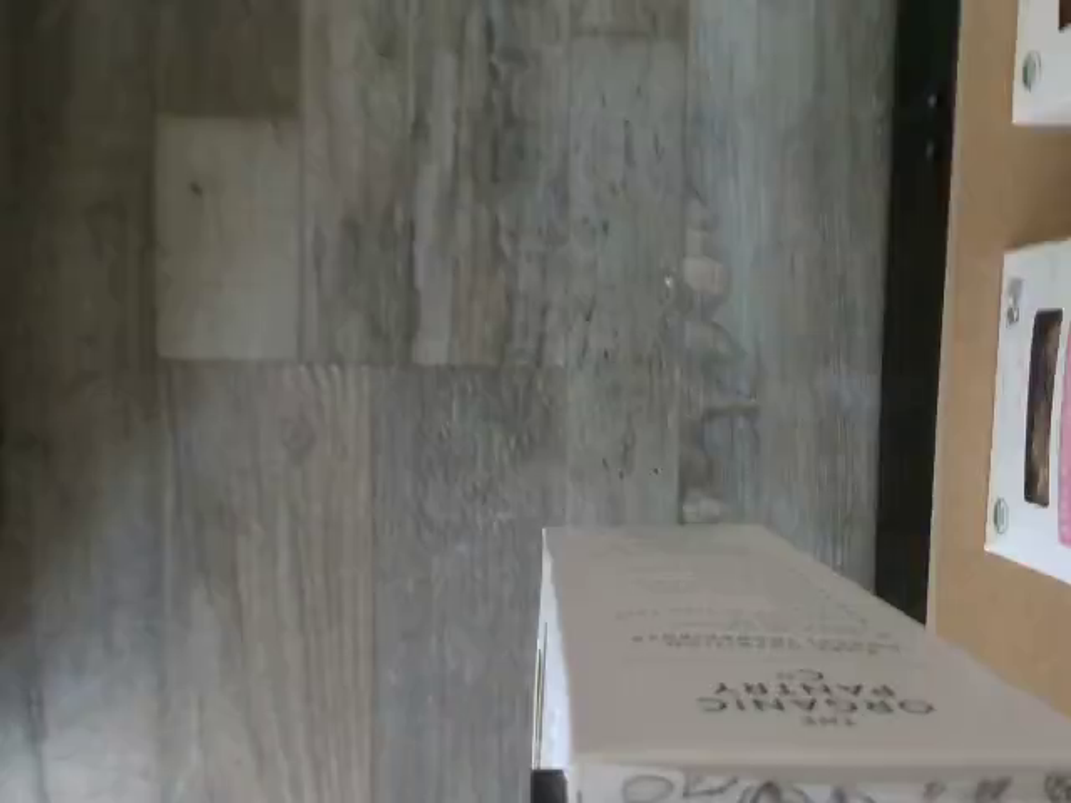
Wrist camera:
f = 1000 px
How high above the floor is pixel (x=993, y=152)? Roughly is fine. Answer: It's 70 millimetres up.
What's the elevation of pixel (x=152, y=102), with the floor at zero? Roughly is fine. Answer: It's 0 millimetres up.
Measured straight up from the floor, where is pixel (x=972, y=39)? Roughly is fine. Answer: Its height is 68 millimetres.
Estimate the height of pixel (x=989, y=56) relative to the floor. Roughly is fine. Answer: It's 70 millimetres up.
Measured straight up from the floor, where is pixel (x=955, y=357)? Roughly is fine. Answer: It's 68 millimetres up.
